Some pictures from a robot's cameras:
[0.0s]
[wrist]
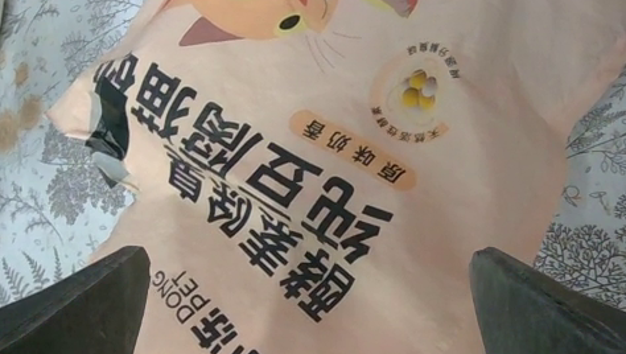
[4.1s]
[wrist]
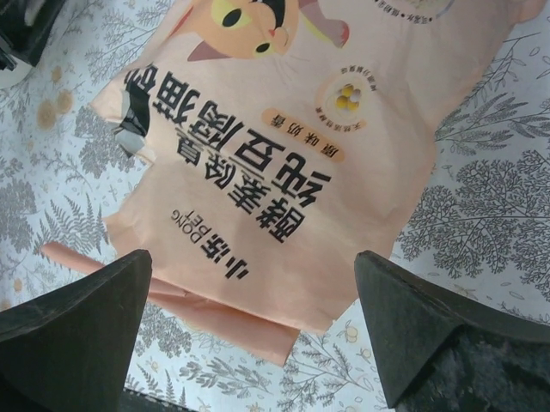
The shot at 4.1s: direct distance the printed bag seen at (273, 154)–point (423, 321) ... 14.1 cm
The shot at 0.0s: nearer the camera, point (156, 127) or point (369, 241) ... point (369, 241)
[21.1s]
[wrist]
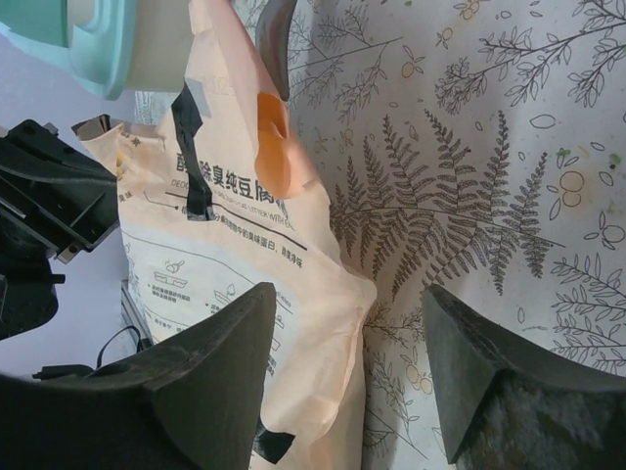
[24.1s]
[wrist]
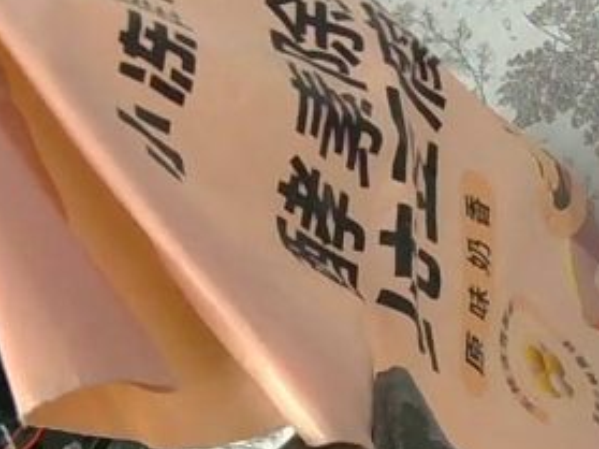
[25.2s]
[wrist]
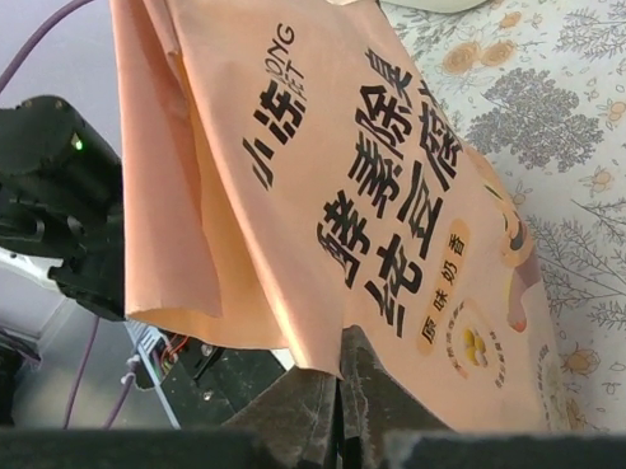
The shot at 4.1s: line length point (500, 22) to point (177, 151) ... 21.9 cm
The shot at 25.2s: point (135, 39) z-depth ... 13.0 cm
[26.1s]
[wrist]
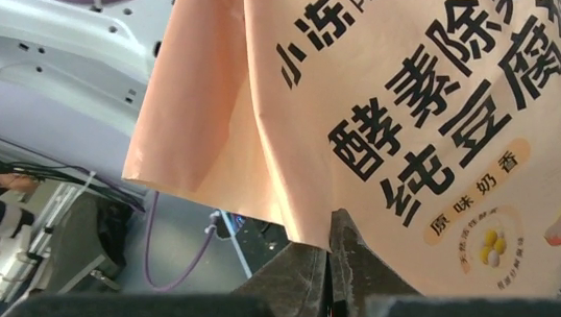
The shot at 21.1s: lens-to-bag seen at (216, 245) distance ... 25.2 cm
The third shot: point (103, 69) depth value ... 38.5 cm
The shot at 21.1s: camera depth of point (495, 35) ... 17.6 cm
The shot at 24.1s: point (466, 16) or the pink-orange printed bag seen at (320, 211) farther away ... point (466, 16)
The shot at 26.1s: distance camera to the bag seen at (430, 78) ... 15.6 cm
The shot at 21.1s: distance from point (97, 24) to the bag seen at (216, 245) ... 23.5 cm
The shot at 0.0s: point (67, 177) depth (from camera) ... 45.3 cm
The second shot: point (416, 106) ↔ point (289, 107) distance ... 7.4 cm
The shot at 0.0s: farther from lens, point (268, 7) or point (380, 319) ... point (268, 7)
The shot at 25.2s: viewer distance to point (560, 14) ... 47.7 cm
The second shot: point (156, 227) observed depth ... 23.5 cm
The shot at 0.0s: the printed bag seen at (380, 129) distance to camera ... 21.4 cm
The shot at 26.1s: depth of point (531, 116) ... 16.7 cm
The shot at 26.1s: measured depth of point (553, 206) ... 18.1 cm
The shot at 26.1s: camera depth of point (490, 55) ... 16.2 cm
